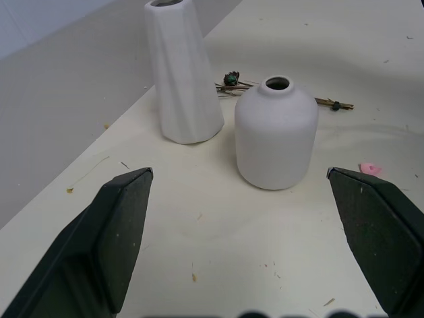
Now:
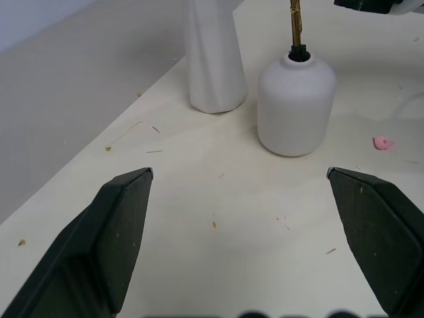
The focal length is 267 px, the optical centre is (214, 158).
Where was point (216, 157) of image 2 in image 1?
[192, 195]
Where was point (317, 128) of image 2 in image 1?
[301, 159]
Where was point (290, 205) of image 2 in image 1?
[278, 247]
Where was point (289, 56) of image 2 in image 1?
[267, 84]
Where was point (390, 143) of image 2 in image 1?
[377, 169]
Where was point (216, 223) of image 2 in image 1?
[196, 275]
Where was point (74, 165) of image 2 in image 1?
[28, 211]
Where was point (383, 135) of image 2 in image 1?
[369, 161]
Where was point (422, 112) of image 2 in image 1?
[403, 134]
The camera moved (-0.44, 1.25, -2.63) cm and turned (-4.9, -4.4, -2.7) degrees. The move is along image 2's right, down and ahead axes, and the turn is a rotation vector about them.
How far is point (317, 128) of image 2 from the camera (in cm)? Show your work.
In image 1: (301, 159)
Lens distortion: small
Without the rotation = (301, 159) rotated by (4.9, 4.4, 2.7) degrees = (325, 141)
Shift in y = 141 − 128 = 13 px
Pixels from centre = 141 − 158 = -17 px
Depth = (focal length × move down − pixels from centre × move ahead) / shift = (267 × 1.25 − (-17) × (-2.63)) / 13 = (333.75 − 44.71) / 13 = 289.04 / 13 = 22.2 cm
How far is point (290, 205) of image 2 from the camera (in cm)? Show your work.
In image 1: (278, 247)
Lens distortion: small
Without the rotation = (278, 247) rotated by (4.9, 4.4, 2.7) degrees = (294, 227)
Shift in y = 227 − 205 = 22 px
Pixels from centre = 227 − 158 = 69 px
Depth = (focal length × move down − pixels from centre × move ahead) / shift = (267 × 1.25 − 69 × (-2.63)) / 22 = (333.75 − (-181.47)) / 22 = 515.22 / 22 = 23.4 cm
